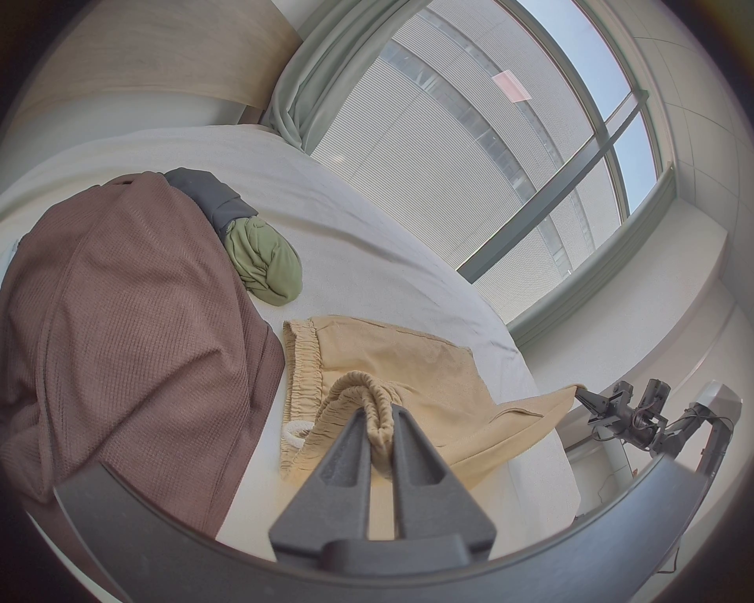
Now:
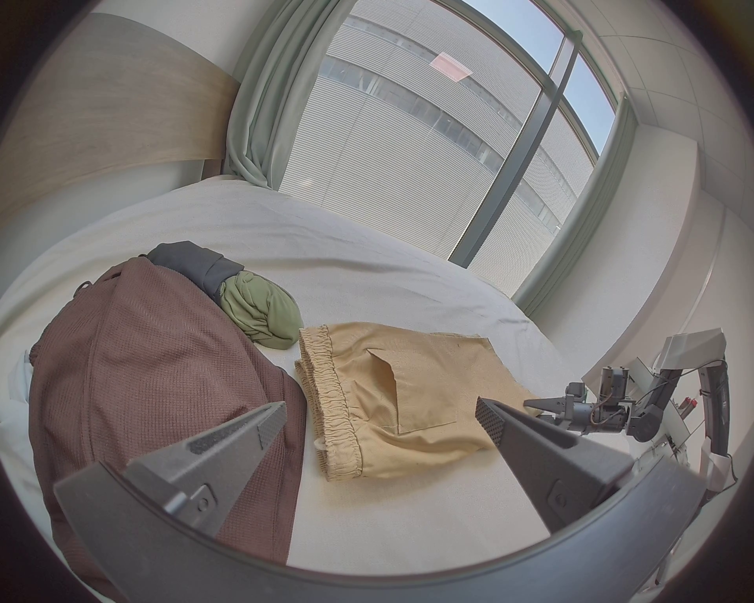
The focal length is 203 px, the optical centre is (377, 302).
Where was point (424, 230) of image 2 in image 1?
[441, 235]
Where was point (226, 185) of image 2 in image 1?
[260, 135]
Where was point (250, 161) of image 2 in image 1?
[291, 118]
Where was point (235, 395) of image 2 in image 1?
[213, 336]
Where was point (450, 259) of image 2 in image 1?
[459, 270]
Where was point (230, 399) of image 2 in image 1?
[206, 338]
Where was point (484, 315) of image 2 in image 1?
[478, 333]
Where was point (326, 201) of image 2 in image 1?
[354, 179]
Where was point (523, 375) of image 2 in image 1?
[501, 400]
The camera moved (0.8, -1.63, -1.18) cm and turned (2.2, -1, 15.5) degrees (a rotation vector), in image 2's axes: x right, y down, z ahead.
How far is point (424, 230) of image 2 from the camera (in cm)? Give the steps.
Match in image 1: (441, 235)
Lens distortion: small
With the camera's turn undone = (441, 235) rotated by (-2.2, 1, -15.5) degrees = (425, 228)
Shift in y = 228 - 230 = -2 px, too small to triangulate
Depth: about 131.1 cm
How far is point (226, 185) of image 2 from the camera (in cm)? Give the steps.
Match in image 1: (260, 135)
Lens distortion: too large to triangulate
Depth: about 62.8 cm
